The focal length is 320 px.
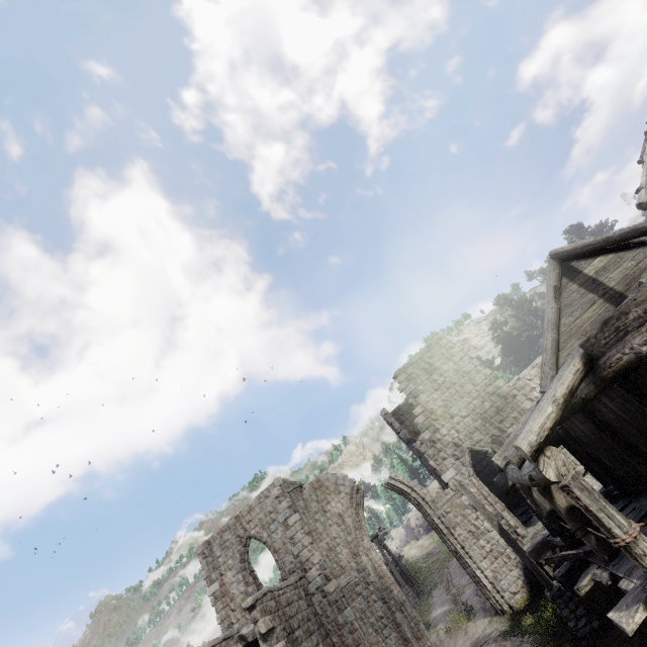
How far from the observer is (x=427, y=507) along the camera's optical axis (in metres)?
15.9

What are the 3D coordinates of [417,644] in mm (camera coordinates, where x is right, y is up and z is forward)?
(3905, -13402, 13508)

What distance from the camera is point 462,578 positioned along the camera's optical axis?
20.4m

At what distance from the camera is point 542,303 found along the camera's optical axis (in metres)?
79.2

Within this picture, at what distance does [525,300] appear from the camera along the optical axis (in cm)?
4838

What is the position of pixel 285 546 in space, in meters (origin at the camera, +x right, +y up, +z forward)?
(-1.95, -11.49, 16.67)

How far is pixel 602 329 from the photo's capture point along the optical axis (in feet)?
18.8

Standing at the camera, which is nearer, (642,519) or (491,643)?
(642,519)

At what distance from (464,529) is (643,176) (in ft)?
65.2

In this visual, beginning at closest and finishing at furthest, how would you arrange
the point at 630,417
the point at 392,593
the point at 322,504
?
the point at 630,417, the point at 392,593, the point at 322,504

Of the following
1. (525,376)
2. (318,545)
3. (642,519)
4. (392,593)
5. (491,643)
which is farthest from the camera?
(525,376)

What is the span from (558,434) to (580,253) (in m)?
6.49

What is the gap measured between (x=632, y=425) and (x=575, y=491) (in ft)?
8.02

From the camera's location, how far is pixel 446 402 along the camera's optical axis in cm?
1816

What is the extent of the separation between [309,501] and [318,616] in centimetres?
468

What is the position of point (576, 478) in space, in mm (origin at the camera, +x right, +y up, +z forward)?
(4464, -2736, 5703)

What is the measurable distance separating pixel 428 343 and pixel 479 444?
6.30m

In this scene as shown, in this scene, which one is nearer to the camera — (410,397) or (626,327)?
(626,327)

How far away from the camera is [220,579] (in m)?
16.9

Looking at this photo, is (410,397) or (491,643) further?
(410,397)

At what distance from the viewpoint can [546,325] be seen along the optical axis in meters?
11.3

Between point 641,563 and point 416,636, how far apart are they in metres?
12.8

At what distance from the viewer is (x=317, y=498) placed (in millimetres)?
17719
